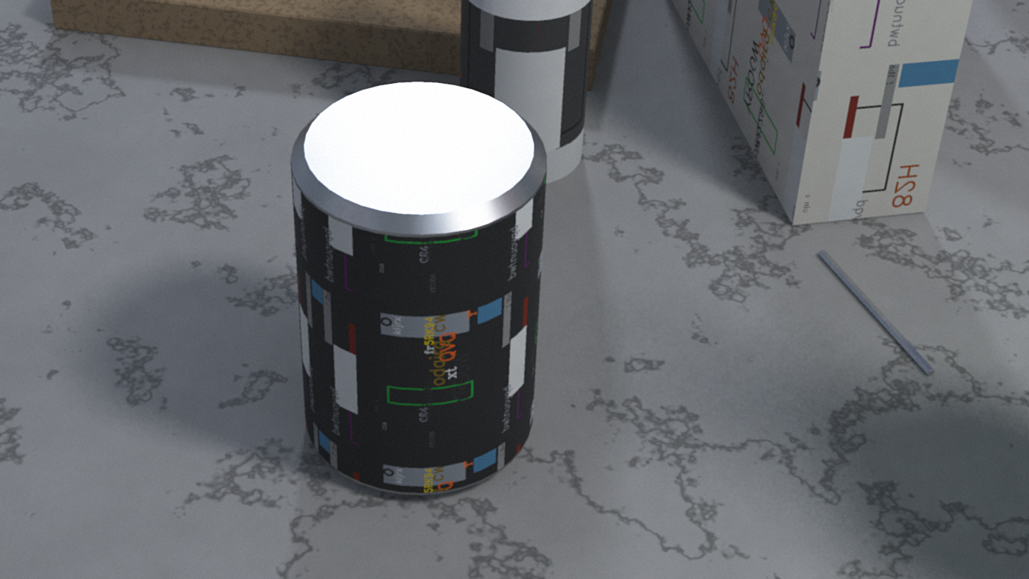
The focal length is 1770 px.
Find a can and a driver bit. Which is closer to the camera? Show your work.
Can: at (418, 284), depth ~ 49.3 cm
Driver bit: at (877, 313), depth ~ 62.5 cm
Depths: 49.3 < 62.5
Answer: can
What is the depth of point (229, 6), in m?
0.74
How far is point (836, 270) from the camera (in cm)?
64.4
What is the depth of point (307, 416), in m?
0.56
